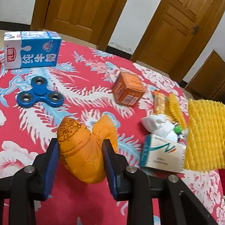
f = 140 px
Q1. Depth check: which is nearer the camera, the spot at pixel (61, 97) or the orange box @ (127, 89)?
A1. the spot at pixel (61, 97)

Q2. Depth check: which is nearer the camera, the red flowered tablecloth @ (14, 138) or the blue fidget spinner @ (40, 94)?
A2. the red flowered tablecloth

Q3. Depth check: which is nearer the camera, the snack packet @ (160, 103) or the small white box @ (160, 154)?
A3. the small white box

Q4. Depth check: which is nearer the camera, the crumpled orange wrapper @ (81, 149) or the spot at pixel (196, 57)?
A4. the crumpled orange wrapper @ (81, 149)

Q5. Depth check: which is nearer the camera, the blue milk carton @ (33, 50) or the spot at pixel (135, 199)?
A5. the spot at pixel (135, 199)

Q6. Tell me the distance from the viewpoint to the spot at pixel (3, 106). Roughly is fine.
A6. about 16 centimetres

